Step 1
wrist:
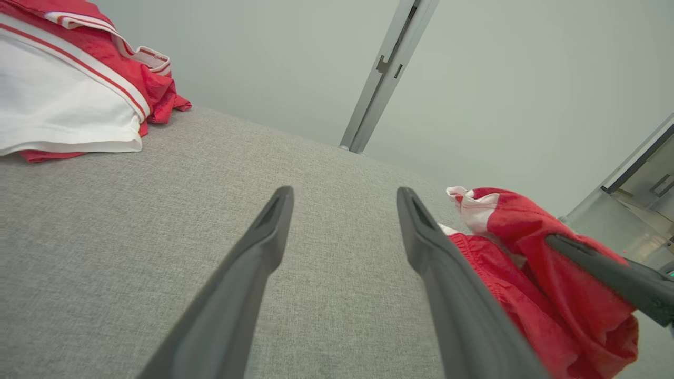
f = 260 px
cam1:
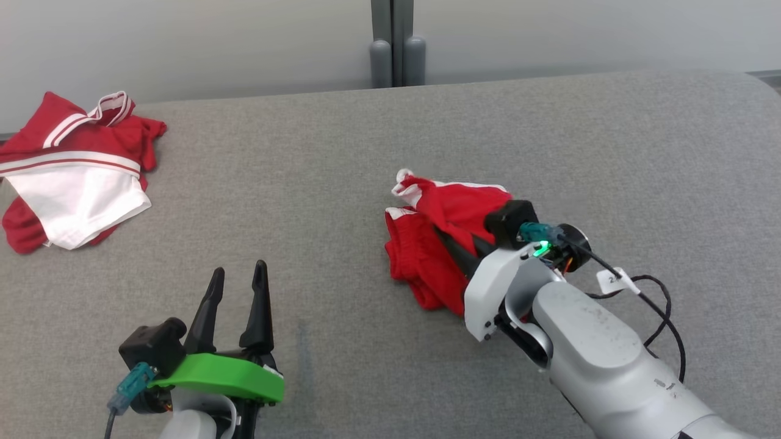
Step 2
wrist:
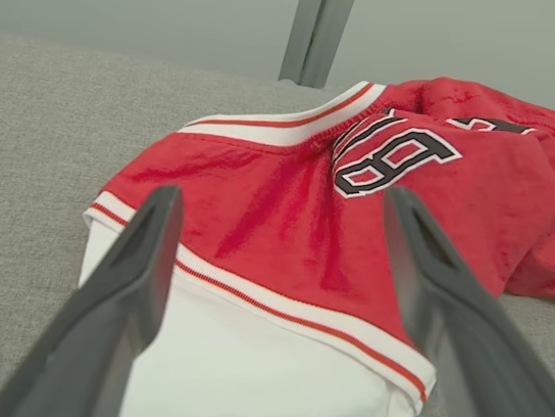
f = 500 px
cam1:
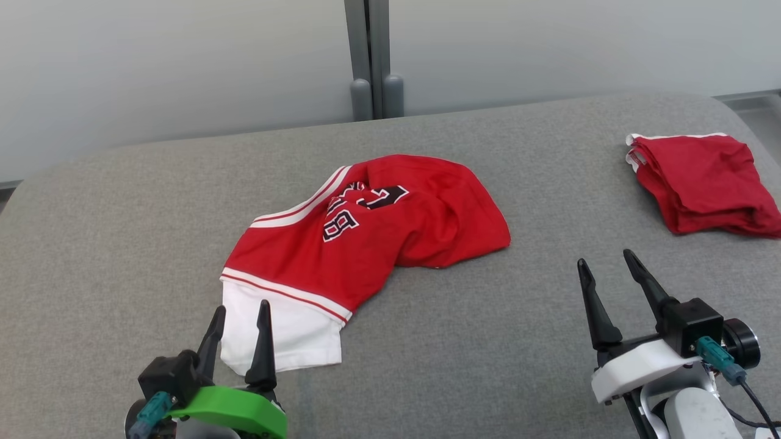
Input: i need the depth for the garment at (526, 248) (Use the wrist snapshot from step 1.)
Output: 20.6 centimetres.
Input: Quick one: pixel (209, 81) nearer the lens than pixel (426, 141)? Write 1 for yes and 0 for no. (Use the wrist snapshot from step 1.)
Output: 1
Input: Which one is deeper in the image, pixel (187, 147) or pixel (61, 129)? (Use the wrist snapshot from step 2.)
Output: Pixel (61, 129).
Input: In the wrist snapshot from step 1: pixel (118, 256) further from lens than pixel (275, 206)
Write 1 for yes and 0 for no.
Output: 1
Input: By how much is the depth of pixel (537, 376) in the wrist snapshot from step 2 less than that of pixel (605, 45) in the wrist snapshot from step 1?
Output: 58.2 centimetres.
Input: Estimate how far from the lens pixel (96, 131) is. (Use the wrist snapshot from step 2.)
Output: 29.7 centimetres.
